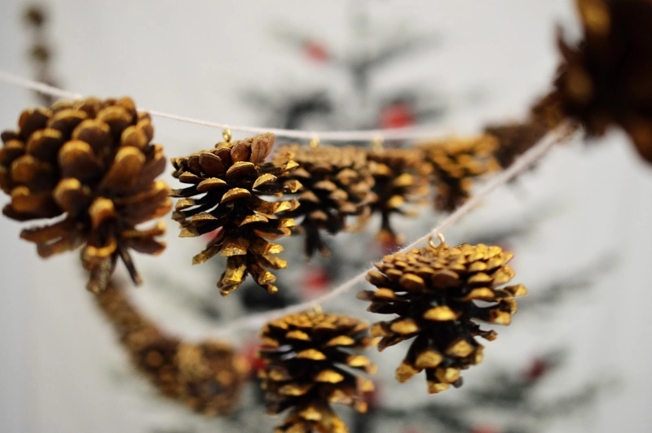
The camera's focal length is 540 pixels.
- Would you mind estimating how wide the pine cone at pixel 441,307 is? I need it in metres. Just the number.
= 0.057
- What's the z-distance of the pine cone at pixel 441,307 from the camera? I need it in metres. Just the number.
= 0.186
